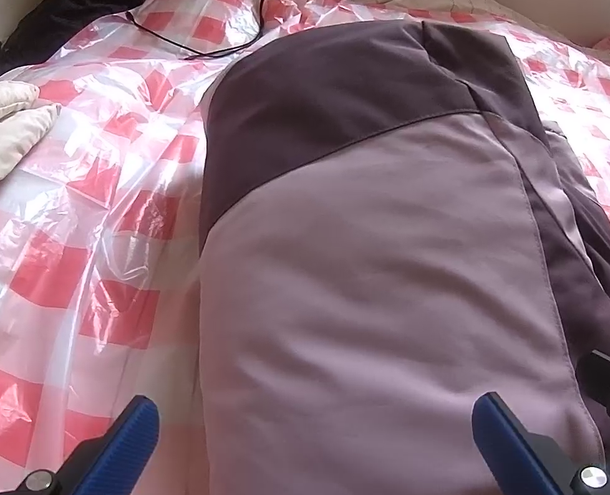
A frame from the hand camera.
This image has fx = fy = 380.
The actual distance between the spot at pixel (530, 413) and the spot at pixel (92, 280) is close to 0.331 m.
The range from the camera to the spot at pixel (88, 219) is 0.318 m.
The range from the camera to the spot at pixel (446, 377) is 0.192 m.
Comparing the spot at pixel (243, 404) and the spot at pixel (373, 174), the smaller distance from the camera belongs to the spot at pixel (243, 404).
